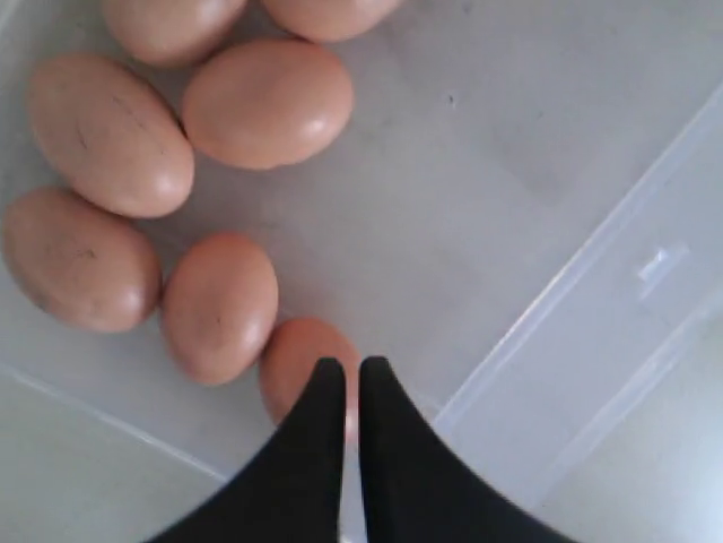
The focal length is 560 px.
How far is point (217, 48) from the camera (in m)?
0.189
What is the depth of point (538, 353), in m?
0.282
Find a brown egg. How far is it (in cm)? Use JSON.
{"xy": [272, 101], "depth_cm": 17.6}
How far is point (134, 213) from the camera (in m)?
0.185
